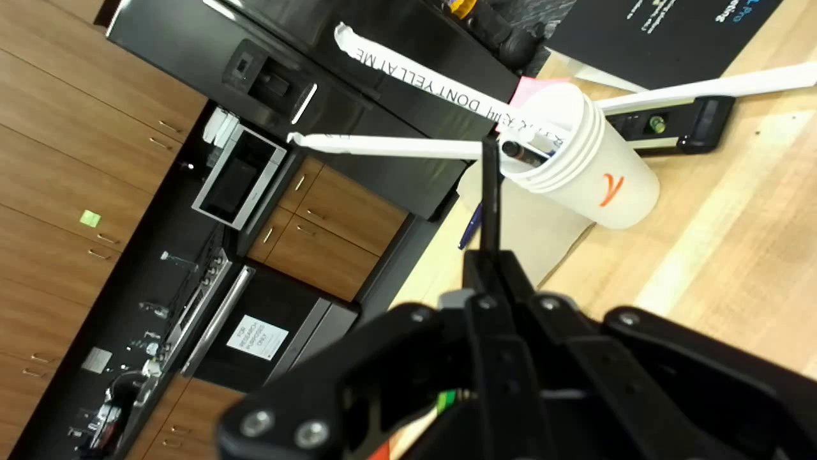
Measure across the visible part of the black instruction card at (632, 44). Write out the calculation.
Actual size ≈ 18.1 cm
Edges: (546, 44), (745, 44)
Apparent size = 745 − 546 = 199 px
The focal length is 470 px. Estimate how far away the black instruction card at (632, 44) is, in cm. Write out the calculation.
Distance from the camera = focal length × actual size / apparent size = 470 × 18.1 / 199 = 42.7 cm
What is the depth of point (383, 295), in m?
2.837
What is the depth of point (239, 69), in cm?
213.2
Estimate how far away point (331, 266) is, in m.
2.818
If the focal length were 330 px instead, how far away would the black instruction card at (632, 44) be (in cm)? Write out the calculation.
Distance from the camera = focal length × actual size / apparent size = 330 × 18.1 / 199 = 30.0 cm
